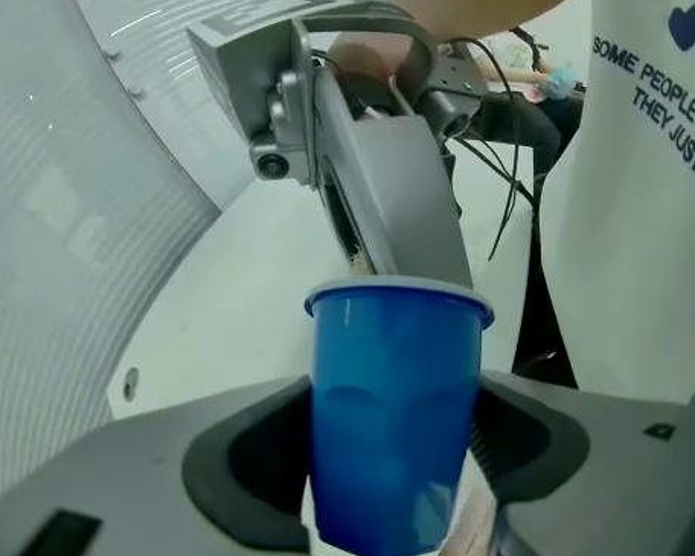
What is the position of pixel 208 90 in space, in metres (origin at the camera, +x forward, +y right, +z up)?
(0.396, -0.337, 0.412)

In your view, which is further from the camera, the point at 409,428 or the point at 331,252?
the point at 331,252

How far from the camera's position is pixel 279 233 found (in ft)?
1.26

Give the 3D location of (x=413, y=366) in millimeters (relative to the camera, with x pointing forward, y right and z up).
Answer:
(70, 21, -29)

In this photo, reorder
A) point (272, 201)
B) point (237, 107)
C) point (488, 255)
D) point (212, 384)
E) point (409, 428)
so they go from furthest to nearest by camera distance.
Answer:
point (272, 201), point (212, 384), point (488, 255), point (237, 107), point (409, 428)

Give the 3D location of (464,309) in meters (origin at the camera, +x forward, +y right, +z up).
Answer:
(0.081, 0.044, -0.013)

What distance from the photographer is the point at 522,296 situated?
0.675 feet

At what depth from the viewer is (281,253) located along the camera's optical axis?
35.9 centimetres

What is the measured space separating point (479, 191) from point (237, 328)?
15.97 inches

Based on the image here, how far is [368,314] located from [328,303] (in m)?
0.02

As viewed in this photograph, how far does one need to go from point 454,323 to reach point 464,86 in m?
0.12

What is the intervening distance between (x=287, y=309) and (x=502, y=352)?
0.831 feet

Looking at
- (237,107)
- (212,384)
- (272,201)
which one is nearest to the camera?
(237,107)

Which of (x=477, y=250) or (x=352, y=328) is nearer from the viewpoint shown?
(x=352, y=328)

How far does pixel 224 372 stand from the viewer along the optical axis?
0.930ft

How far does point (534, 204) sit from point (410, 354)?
323 millimetres

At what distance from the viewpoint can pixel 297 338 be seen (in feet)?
0.89

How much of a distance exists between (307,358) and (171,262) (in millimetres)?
450

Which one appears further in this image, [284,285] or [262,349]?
[284,285]

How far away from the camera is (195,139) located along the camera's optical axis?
0.43 m

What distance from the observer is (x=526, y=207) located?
0.25 metres

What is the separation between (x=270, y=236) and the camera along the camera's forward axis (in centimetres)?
39.0

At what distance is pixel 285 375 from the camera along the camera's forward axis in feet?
0.83
